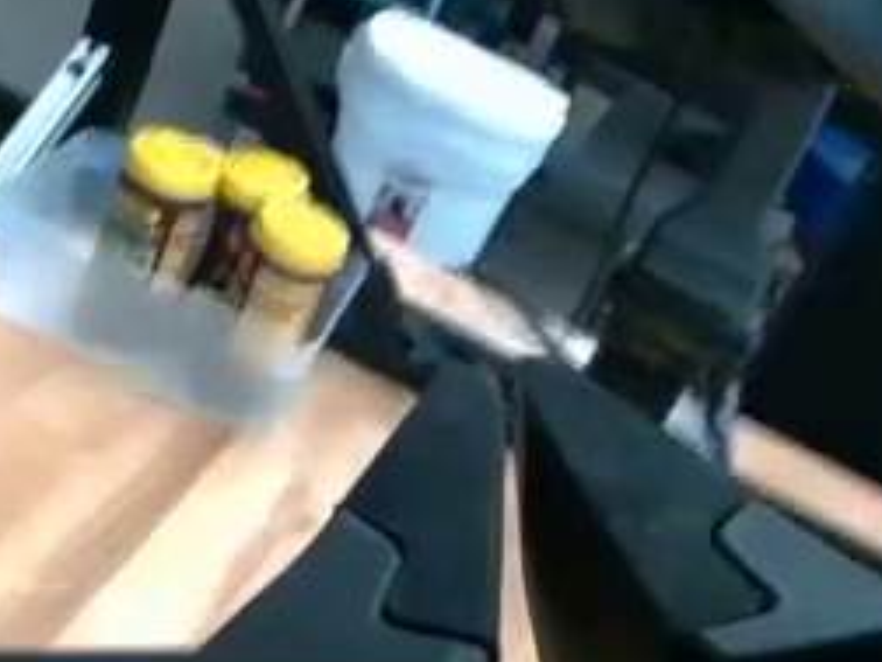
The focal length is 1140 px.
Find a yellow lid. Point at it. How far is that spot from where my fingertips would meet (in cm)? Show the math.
Where the fingertips would meet: pixel (487, 406), depth ≈ 10.9 cm
Yellow lid: pixel (299, 232), depth ≈ 54.6 cm
Forward = object depth - fingertip depth = 54.6 - 10.9 = 43.7 cm
Right of the fingertips ≈ -4.8 cm
Down from the fingertips ≈ -0.9 cm
Distance = √(forward² + right² + down²) = √(43.7² + (-4.8)² + (-0.9)²) = 44.0 cm
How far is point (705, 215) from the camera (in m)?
0.572
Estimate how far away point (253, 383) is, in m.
0.562
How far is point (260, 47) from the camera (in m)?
0.629
